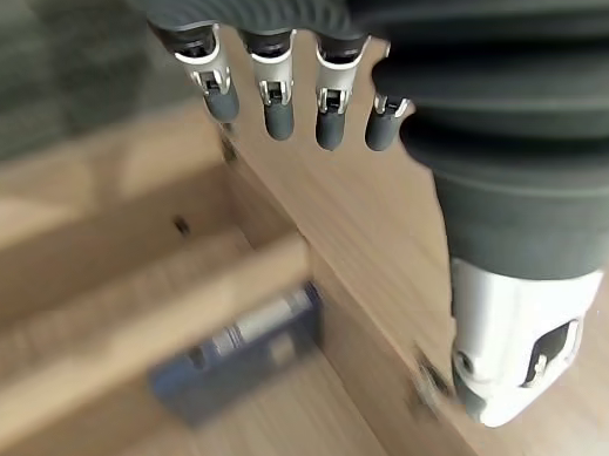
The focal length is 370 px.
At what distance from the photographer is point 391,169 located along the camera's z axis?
0.36m

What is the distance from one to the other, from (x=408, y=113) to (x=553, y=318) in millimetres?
115

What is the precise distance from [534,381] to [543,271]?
0.094ft

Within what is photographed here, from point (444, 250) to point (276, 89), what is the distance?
0.23 metres

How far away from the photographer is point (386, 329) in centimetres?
41.0

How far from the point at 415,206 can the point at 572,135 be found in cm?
30.4

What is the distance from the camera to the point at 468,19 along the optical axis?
4.8 cm

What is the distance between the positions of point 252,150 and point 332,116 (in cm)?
40.7

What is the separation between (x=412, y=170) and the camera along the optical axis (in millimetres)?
340

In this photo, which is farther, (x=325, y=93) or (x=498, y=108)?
(x=325, y=93)

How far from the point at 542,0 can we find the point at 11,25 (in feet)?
2.61

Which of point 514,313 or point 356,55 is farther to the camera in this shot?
point 356,55

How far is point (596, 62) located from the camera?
0.04m

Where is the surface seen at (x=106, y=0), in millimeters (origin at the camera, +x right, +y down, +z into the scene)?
(-337, -388, 640)

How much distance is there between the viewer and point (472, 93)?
2.05 inches

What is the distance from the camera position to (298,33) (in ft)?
1.40

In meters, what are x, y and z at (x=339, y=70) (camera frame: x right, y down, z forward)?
(0.015, -0.066, 0.155)

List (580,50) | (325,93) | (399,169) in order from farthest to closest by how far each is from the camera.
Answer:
1. (399,169)
2. (325,93)
3. (580,50)

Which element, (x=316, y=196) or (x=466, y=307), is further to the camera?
(x=316, y=196)

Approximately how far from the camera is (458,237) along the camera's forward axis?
66 mm

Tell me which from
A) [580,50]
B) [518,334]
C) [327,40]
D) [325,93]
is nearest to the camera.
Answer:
[580,50]

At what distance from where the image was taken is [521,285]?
0.06 meters

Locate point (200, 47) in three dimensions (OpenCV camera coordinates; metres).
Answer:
(-0.036, -0.063, 0.130)
